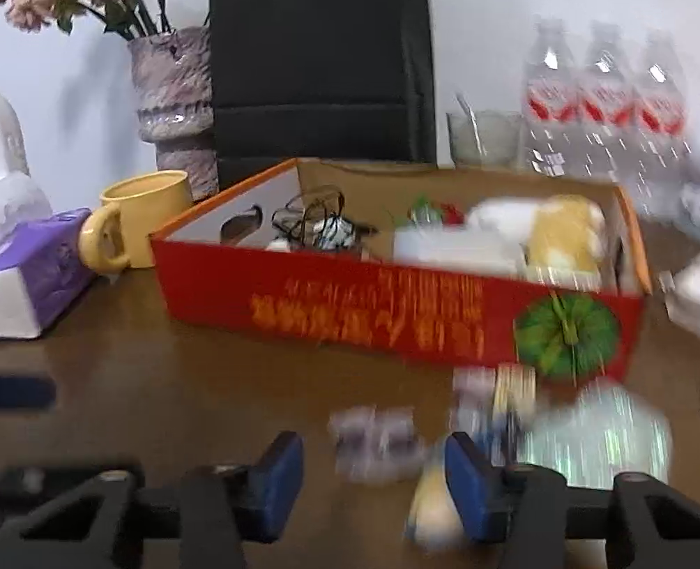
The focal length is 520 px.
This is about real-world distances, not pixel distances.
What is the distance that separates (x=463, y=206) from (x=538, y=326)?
0.767ft

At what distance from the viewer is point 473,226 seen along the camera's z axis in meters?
0.429

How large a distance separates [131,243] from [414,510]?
39.1cm

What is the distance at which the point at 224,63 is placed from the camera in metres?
0.574

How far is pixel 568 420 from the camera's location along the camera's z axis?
0.182 meters

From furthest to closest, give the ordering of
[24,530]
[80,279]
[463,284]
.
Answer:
1. [80,279]
2. [463,284]
3. [24,530]

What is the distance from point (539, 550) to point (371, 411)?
0.217m

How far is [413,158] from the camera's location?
0.538 metres

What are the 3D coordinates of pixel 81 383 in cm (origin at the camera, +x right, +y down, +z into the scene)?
(-18.7, 6.5, 32.2)

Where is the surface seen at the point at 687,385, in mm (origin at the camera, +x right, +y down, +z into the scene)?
(208, 60, 268)

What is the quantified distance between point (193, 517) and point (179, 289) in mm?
308

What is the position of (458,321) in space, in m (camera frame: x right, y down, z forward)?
(0.060, 0.020, 0.284)

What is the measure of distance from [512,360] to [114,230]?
0.375 metres

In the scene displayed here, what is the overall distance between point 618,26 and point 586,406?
1.551 ft

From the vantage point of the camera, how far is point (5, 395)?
190 millimetres

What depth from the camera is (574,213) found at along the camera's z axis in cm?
38.4

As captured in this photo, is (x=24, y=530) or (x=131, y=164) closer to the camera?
(x=24, y=530)

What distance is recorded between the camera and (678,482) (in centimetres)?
20.4

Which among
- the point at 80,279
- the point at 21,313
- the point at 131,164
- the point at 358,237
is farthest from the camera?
the point at 131,164

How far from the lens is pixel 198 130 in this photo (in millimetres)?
637

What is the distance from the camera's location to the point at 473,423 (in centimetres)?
25.1

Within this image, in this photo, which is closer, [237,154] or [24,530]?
[24,530]
